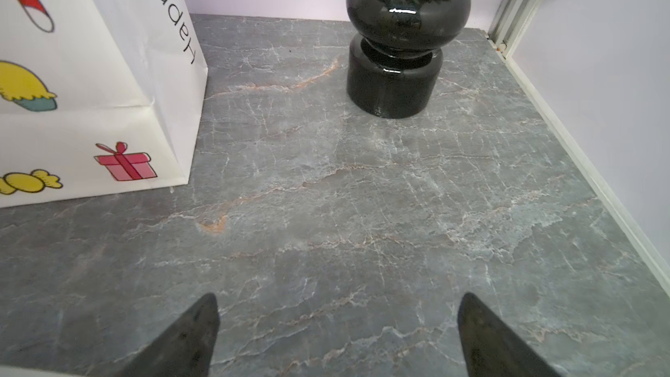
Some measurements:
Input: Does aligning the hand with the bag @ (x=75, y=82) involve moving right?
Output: No.
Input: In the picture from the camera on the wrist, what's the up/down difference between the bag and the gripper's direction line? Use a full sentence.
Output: In tool coordinates, the vertical delta from the gripper's pointing axis to the bag is 5.7 centimetres up.
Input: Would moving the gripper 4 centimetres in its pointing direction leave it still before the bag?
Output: Yes.
